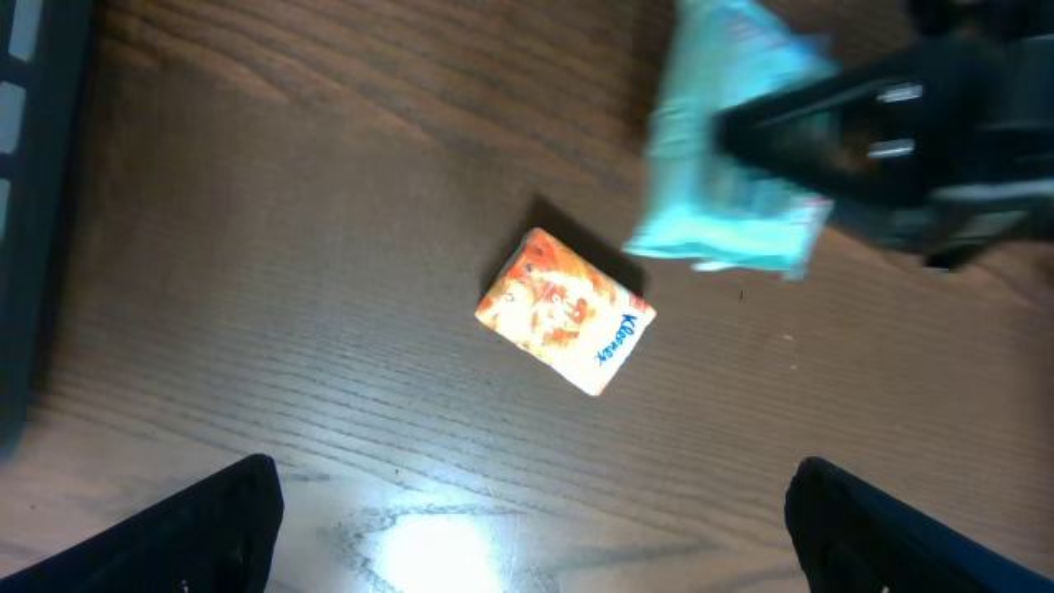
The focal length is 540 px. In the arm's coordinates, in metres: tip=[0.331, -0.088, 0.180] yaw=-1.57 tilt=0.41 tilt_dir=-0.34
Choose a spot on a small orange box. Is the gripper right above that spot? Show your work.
Small orange box: at (557, 307)
Spot straight below the gripper: (477, 337)
Offset right in the image ≈ 0.036 m
Offset up in the image ≈ 0.019 m
Image right, in the arm's axes = (cos(yaw), sin(yaw)) = (cos(-1.57), sin(-1.57)) = (0.001, -1.000)
Image up, in the arm's axes = (-sin(yaw), cos(yaw)) = (1.000, 0.001)
Move = offset right × image right + offset up × image up = 0.036 × (0.001, -1.000) + 0.019 × (1.000, 0.001) = (0.019, -0.036) m
New position = tip + move = (0.331, -0.088) + (0.019, -0.036) = (0.350, -0.124) m
Distance to move = √(0.019² + (-0.036)²) = 0.041 m
Lined up (within 0.02 m)? 0.041 ≥ 0.02, so no
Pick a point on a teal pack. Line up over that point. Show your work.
Teal pack: at (730, 219)
Spot straight below the gripper: (477, 337)
Offset right in the image ≈ 0.099 m
Offset up in the image ≈ 0.059 m
Image right, in the arm's axes = (cos(yaw), sin(yaw)) = (cos(-1.57), sin(-1.57)) = (0.001, -1.000)
Image up, in the arm's axes = (-sin(yaw), cos(yaw)) = (1.000, 0.001)
Move = offset right × image right + offset up × image up = 0.099 × (0.001, -1.000) + 0.059 × (1.000, 0.001) = (0.059, -0.099) m
New position = tip + move = (0.331, -0.088) + (0.059, -0.099) = (0.390, -0.187) m
Distance to move = √(0.059² + (-0.099)²) = 0.115 m
Lined up to begin with (within 0.02 m)? 0.115 ≥ 0.02, so no
